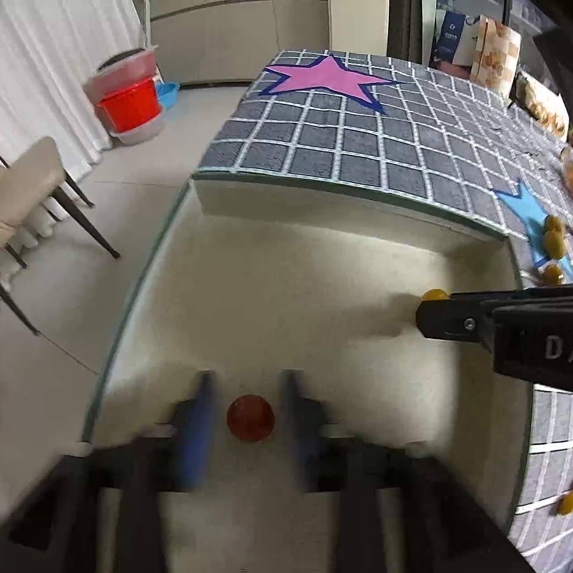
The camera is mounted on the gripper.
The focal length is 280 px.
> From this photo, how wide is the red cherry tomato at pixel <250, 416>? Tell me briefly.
roughly 0.020m
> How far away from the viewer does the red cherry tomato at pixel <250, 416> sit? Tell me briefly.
Depth: 0.108m.
